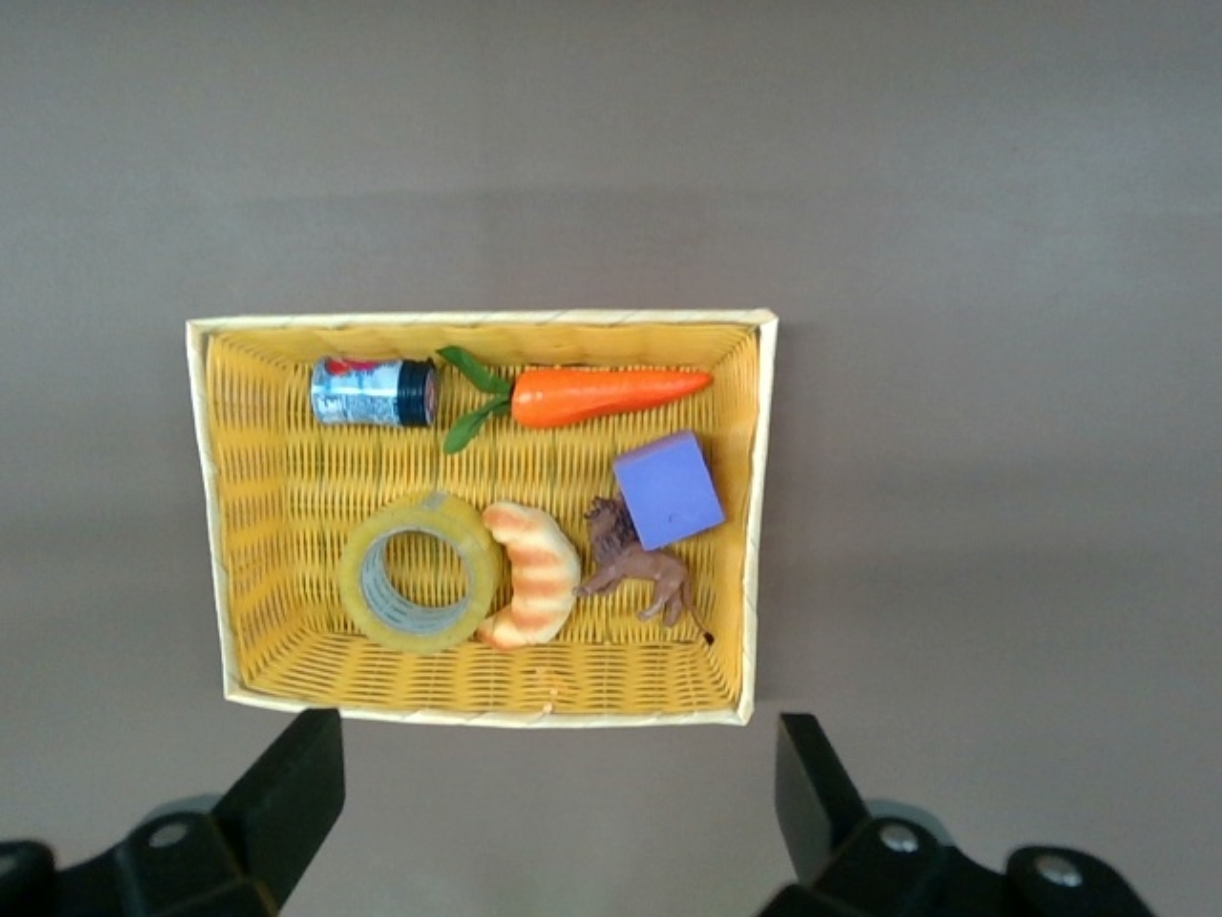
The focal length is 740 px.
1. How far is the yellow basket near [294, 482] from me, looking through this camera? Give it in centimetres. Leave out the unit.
56.9
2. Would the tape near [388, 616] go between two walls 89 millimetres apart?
nope
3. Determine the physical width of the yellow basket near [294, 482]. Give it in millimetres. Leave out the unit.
384
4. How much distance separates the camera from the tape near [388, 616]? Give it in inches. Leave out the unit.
21.5
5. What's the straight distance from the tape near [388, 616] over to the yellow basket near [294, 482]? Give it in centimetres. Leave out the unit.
12.9
